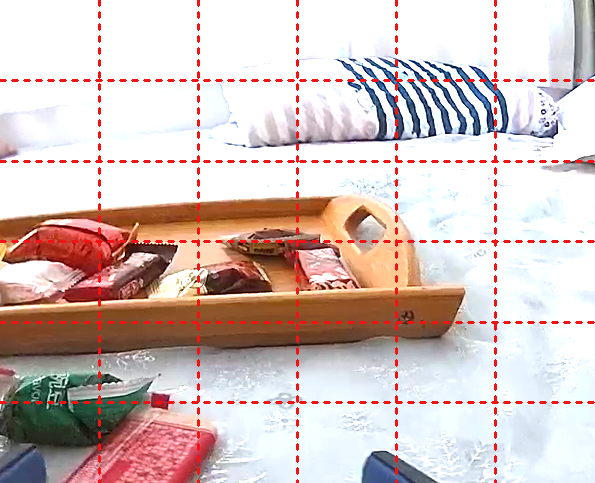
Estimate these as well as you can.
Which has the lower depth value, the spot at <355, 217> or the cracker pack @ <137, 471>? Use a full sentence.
When the spot at <355, 217> and the cracker pack @ <137, 471> are compared by distance to the camera, the closer is the cracker pack @ <137, 471>.
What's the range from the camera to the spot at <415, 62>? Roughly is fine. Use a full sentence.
From the look of it, the spot at <415, 62> is 1.6 metres from the camera.
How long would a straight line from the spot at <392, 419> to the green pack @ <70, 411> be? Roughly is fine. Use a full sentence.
A string stretched from the spot at <392, 419> to the green pack @ <70, 411> would measure 0.1 metres.
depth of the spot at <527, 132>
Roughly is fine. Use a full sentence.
Along the camera's viewing axis, the spot at <527, 132> is 1.4 metres out.
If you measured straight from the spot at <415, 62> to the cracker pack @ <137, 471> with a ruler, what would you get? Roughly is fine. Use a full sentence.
A straight line from the spot at <415, 62> to the cracker pack @ <137, 471> would be 1.6 metres long.
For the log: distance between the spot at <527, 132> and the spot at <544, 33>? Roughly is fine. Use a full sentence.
Between the spot at <527, 132> and the spot at <544, 33>, the distance is 0.6 metres.
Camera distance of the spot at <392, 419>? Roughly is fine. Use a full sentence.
The camera sees the spot at <392, 419> at a depth of 0.2 metres.
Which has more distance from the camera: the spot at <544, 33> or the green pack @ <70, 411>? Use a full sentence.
For the green pack @ <70, 411> versus the spot at <544, 33>, the deeper object is the spot at <544, 33>.
